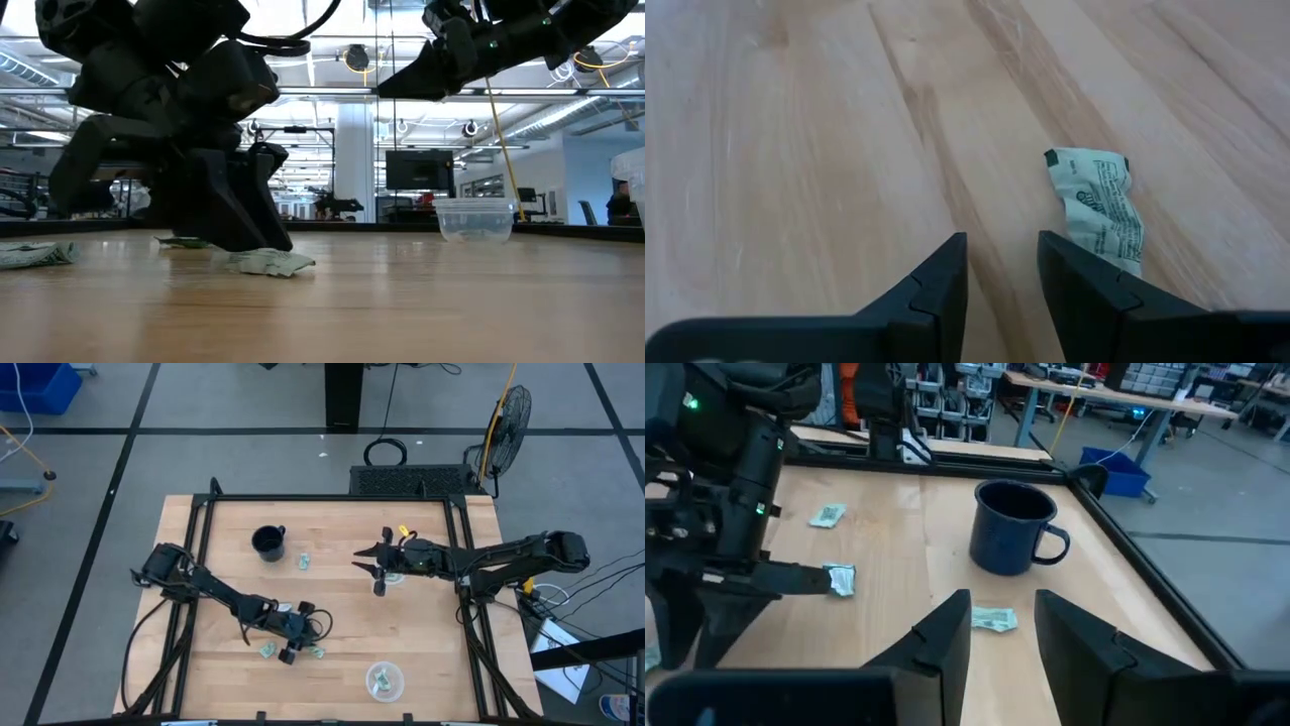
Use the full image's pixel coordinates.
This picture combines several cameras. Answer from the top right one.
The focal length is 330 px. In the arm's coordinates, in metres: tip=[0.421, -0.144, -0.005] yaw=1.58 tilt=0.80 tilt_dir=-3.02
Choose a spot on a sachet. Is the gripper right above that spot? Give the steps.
Sachet: at (1127, 256)
Spot straight below the gripper: (1000, 242)
Offset right in the picture ≈ 0.039 m
Offset up in the picture ≈ -0.006 m
Picture right, in the arm's axes = (cos(yaw), sin(yaw)) = (cos(1.58), sin(1.58)) = (-0.009, 1.000)
Picture up, in the arm's axes = (-sin(yaw), cos(yaw)) = (-1.000, -0.009)
Move = offset right · picture right + offset up · picture up = 0.039 · (-0.009, 1.000) + (-0.006) · (-1.000, -0.009) = (0.006, 0.039) m
Goal = tip + move = (0.421, -0.144) + (0.006, 0.039) = (0.427, -0.105) m
Distance to move = √(0.006² + 0.039²) = 0.039 m
Lined up (within 0.02 m)? 0.039 ≥ 0.02, so no
